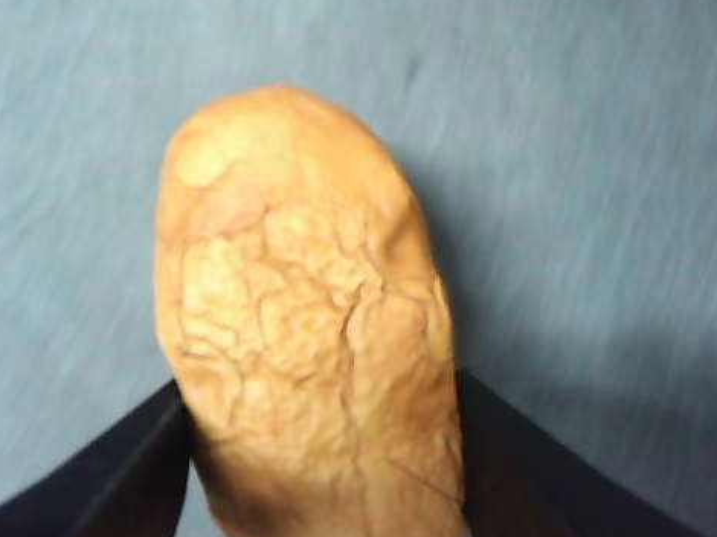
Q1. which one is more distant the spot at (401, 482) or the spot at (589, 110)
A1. The spot at (589, 110)

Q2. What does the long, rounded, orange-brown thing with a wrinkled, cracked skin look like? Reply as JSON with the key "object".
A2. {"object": "sweet potato"}

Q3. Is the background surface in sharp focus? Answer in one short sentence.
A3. No, the background surface looks soft and blurry.

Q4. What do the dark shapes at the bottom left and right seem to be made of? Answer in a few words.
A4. Black plastic or rubber

